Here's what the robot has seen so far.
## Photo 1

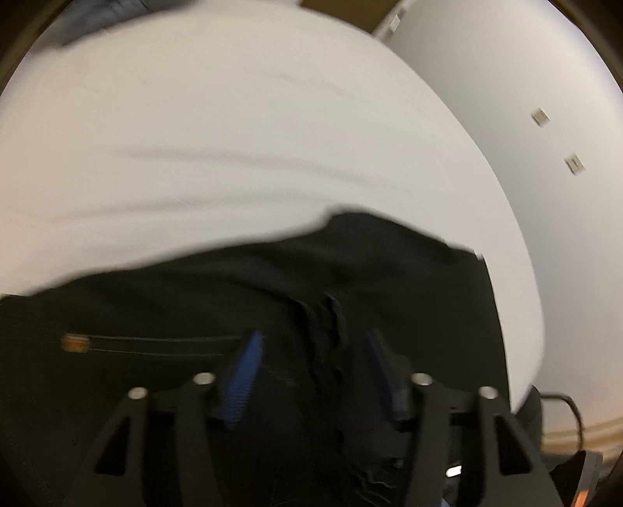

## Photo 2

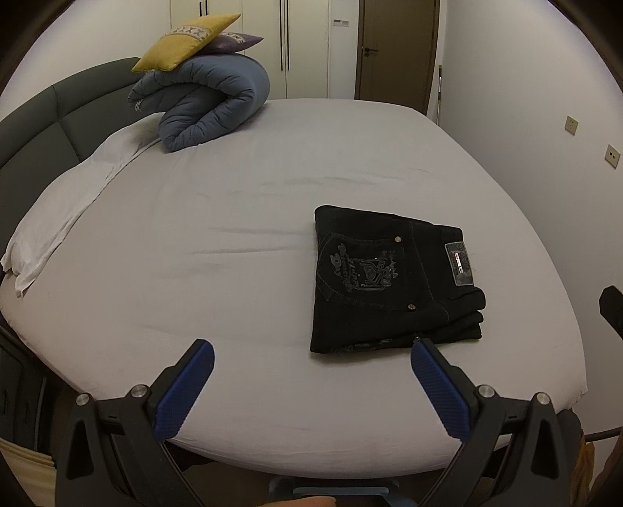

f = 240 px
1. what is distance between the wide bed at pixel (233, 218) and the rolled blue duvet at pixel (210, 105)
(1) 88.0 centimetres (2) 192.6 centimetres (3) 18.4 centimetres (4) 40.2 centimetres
1
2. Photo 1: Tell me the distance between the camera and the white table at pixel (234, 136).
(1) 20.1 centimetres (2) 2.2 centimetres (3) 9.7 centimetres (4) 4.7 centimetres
1
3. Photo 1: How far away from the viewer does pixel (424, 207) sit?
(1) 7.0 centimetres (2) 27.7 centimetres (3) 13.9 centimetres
2
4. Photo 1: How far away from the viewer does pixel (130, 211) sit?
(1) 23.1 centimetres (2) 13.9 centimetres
2
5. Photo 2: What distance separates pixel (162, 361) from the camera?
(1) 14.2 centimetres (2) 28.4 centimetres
2
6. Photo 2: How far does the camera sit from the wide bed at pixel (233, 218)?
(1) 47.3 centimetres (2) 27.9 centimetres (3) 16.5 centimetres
1
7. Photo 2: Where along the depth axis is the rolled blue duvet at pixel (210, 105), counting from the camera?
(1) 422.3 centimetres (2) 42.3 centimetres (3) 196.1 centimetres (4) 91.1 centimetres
4
